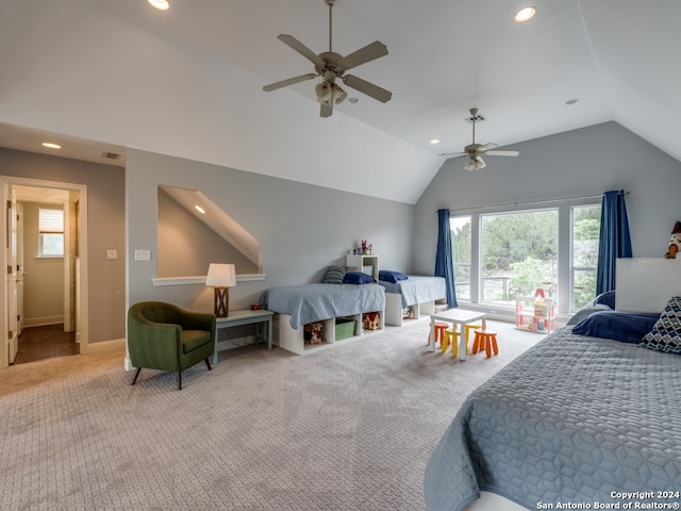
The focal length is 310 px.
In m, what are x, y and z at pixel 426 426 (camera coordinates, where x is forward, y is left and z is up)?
(2.29, -0.64, -1.27)

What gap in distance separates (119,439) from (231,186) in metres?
2.91

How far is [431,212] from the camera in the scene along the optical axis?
679 centimetres

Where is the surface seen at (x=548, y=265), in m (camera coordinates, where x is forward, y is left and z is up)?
(5.34, -3.61, -0.18)

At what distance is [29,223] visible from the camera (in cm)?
520

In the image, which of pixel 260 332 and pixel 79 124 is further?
pixel 260 332

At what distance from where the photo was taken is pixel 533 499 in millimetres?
1079

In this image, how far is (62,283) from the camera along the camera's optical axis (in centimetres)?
542

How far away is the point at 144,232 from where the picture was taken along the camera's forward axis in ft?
11.1

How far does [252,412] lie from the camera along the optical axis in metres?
2.48

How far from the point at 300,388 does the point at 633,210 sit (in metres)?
5.29

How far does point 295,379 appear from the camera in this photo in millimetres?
3133

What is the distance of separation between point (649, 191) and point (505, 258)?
2157 millimetres

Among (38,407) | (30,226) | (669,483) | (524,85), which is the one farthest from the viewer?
(30,226)

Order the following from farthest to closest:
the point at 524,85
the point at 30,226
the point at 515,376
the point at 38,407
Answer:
the point at 30,226 > the point at 524,85 > the point at 38,407 > the point at 515,376

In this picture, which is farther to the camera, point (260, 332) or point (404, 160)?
point (404, 160)

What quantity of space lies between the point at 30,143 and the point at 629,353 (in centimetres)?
539

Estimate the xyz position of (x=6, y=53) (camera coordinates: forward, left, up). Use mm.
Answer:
(2273, 2465, 1490)

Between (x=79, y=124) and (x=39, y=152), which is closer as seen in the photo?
(x=79, y=124)

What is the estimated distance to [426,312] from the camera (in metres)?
6.29

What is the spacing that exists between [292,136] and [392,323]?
3.44 m

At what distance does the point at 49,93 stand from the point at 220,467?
131 inches

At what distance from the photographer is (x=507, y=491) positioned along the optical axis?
1.13m
